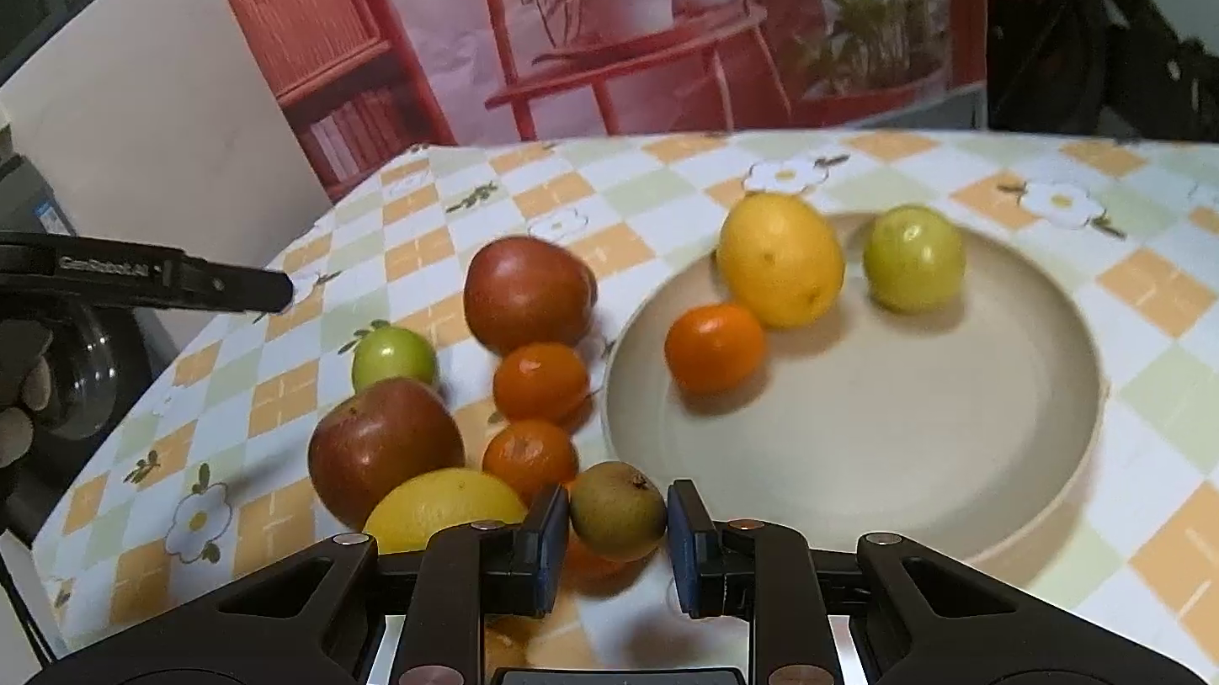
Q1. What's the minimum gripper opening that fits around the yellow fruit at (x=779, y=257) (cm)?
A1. 6 cm

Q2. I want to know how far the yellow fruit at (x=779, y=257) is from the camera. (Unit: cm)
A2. 24 cm

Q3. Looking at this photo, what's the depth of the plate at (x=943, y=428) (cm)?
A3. 21 cm

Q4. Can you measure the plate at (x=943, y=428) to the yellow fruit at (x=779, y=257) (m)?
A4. 0.09 m

